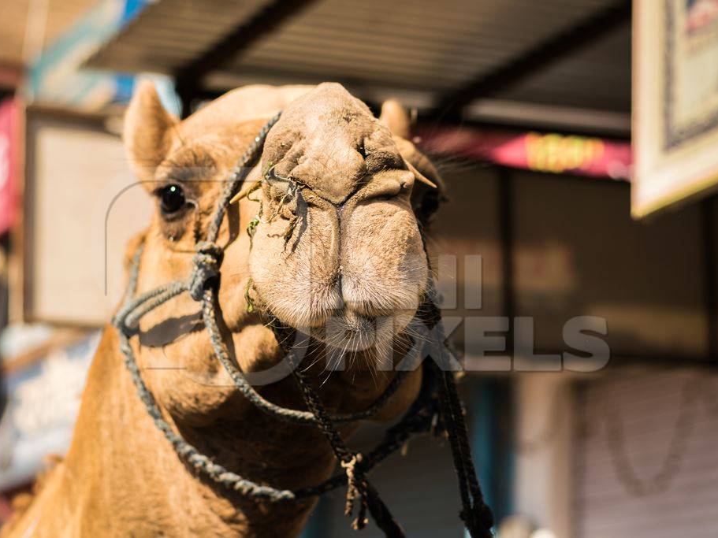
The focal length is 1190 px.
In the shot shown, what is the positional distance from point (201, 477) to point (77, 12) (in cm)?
1116

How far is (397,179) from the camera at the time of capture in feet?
7.22

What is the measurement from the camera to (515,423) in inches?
379

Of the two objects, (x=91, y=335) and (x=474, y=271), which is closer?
(x=474, y=271)

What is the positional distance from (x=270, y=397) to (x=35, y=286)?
5.21 m

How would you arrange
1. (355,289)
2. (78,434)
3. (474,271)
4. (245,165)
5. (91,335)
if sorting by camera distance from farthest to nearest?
(91,335)
(474,271)
(78,434)
(245,165)
(355,289)

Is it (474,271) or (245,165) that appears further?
(474,271)

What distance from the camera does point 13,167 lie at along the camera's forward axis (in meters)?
11.8

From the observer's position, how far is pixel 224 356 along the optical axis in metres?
2.44

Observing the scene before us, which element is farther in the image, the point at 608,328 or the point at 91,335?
the point at 91,335

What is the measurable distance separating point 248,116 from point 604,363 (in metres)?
1.62

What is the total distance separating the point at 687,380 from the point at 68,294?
4435mm

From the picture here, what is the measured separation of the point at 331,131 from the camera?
222cm

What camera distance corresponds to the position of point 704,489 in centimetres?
823

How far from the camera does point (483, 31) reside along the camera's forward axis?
21.2 ft

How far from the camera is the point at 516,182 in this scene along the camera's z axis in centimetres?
739

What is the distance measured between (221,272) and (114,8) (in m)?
8.22

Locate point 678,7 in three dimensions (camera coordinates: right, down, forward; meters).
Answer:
(1.24, -1.02, 4.64)

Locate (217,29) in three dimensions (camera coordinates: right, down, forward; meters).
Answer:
(-0.74, -1.25, 6.22)

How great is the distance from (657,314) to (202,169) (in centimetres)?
528

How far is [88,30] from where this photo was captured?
10.9 meters

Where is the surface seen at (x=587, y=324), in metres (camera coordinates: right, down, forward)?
(1.40, 0.34, 7.29)

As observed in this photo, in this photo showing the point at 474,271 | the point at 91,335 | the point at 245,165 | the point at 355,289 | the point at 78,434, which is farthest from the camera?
the point at 91,335
